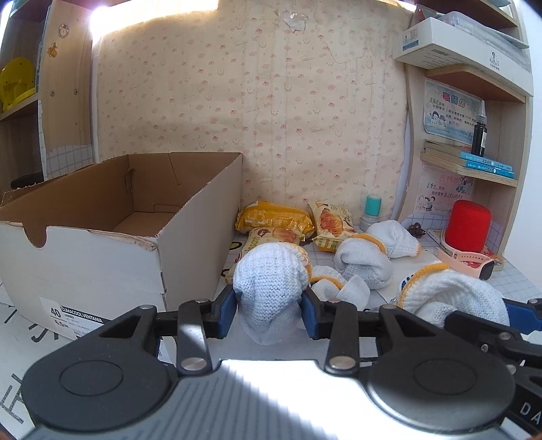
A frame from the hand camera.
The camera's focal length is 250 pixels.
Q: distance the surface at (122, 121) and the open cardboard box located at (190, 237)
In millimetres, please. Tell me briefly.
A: Roughly 356 mm in a straight line.
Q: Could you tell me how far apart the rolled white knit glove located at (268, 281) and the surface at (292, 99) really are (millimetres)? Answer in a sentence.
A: My estimate is 331 mm.
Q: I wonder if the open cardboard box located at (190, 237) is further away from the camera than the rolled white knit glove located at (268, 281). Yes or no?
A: yes
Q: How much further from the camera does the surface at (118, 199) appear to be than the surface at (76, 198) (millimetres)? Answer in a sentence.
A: The gap is 115 mm.
